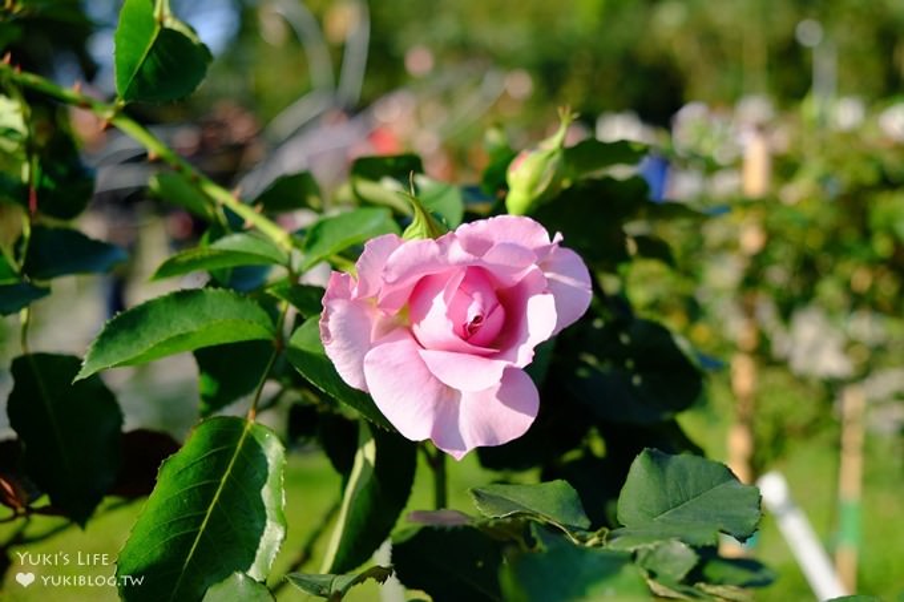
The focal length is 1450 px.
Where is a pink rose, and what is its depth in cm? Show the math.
Pixel: (453, 327)
Edge pixels: (344, 378), (584, 266)
Apparent size = √((584 - 344)² + (378 - 266)²) = 265 px
Physical size ≈ 7.4 cm
Distance from the camera = focal length · physical size / apparent size = 1450 · 7.4 / 265 = 40.5 cm
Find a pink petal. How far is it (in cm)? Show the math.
Pixel: (406, 386)
Edge pixels: (382, 339), (430, 435)
Apparent size = √((430 - 382)² + (435 - 339)²) = 107 px
Physical size ≈ 2.9 cm
Distance from the camera = focal length · physical size / apparent size = 1450 · 2.9 / 107 = 39.3 cm
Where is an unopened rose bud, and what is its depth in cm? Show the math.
Pixel: (537, 172)
Edge pixels: (512, 213), (572, 113)
Apparent size = √((572 - 512)² + (213 - 113)²) = 117 px
Physical size ≈ 4.0 cm
Distance from the camera = focal length · physical size / apparent size = 1450 · 4.0 / 117 = 49.6 cm
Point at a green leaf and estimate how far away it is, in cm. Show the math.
Pixel: (176, 327)
Edge pixels: (88, 350), (262, 308)
Apparent size = √((262 - 88)² + (350 - 308)²) = 179 px
Physical size ≈ 5.4 cm
Distance from the camera = focal length · physical size / apparent size = 1450 · 5.4 / 179 = 43.7 cm
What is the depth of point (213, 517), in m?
0.418
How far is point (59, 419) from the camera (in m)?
0.499
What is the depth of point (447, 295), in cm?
40.6
